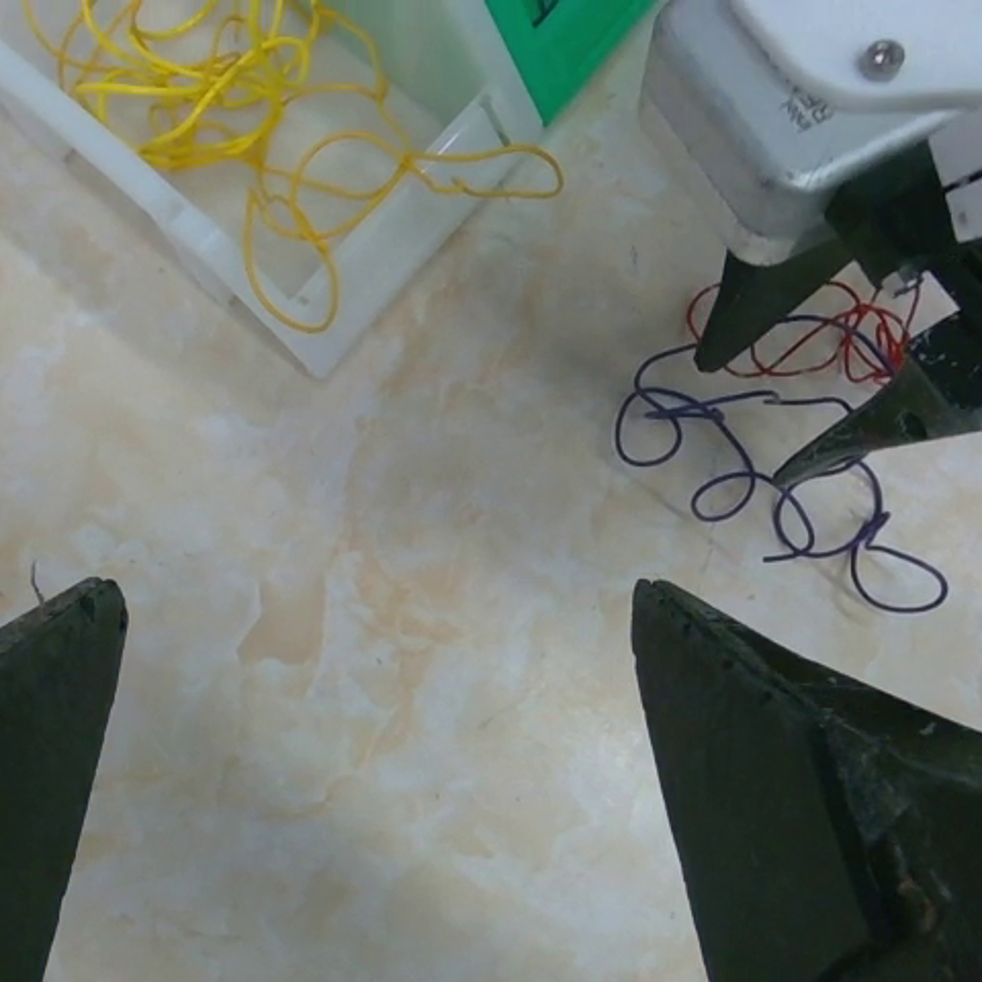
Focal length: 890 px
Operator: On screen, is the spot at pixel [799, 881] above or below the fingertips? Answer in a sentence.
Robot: The spot at pixel [799, 881] appears below the fingertips in the shot.
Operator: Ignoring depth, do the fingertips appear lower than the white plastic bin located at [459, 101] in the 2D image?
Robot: Yes.
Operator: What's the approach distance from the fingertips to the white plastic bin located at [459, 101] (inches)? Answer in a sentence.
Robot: The fingertips would draw even with the white plastic bin located at [459, 101] after a forward move of 8.9 in.
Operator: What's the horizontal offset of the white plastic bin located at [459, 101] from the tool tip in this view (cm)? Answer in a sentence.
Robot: The left/right displacement of the white plastic bin located at [459, 101] relative to the tool tip is 3.0 cm to the right.
